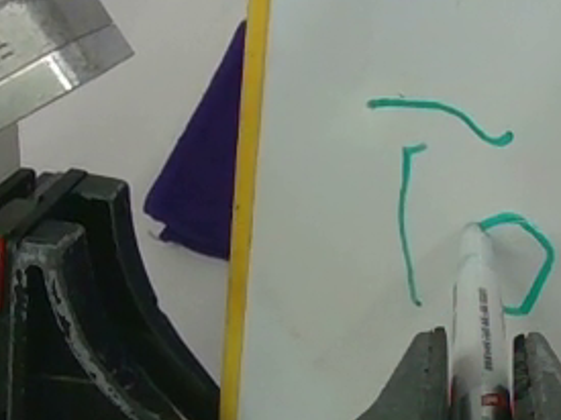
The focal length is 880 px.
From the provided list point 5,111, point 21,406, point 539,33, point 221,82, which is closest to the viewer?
point 539,33

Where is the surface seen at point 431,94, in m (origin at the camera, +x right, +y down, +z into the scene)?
(0.035, -0.027, 0.203)

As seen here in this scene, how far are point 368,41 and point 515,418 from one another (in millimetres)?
117

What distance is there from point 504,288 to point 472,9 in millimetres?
66

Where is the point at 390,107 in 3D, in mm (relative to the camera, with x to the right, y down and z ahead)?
(27, -24, 210)

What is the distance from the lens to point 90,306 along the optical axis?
249mm

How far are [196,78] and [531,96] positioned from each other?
1.227 ft

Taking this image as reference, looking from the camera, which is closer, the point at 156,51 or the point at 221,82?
the point at 221,82

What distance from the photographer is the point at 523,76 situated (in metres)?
0.189

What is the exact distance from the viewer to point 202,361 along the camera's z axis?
433 mm

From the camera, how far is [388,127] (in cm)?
21.2

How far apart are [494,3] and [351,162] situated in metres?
0.054

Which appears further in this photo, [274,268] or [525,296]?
[274,268]

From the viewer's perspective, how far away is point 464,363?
5.33 inches

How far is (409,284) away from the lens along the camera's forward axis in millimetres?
221

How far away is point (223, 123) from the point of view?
0.489m

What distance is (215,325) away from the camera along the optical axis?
44.2cm

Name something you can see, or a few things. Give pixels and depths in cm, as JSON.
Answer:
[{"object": "white marker", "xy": [474, 331], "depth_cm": 14.6}]
